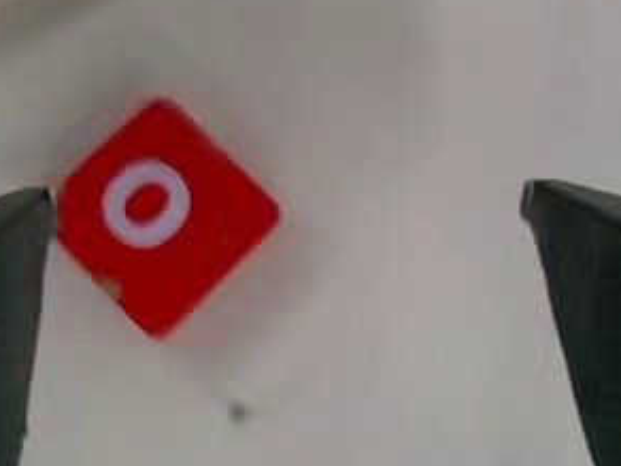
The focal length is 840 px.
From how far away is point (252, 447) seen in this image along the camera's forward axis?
17.0 centimetres

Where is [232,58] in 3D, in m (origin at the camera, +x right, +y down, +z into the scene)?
(-0.018, -0.040, 0.189)

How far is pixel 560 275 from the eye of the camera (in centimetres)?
9.9

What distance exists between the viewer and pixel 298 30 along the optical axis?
0.193m

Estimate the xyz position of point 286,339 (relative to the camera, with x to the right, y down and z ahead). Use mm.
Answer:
(-5, 22, 176)

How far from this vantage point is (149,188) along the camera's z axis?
159 millimetres

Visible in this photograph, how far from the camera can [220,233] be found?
16.0 cm

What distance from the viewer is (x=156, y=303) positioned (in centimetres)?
15.4

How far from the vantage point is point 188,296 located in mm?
156

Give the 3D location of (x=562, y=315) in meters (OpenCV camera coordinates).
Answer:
(0.029, 0.009, 0.100)

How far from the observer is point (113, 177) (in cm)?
15.9

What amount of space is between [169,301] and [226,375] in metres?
0.025

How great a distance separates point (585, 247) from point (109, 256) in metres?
0.091

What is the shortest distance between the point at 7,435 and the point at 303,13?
13.6 centimetres

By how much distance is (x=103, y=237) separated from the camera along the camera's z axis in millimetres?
156

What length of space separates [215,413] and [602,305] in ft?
0.328

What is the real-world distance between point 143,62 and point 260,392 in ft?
0.249
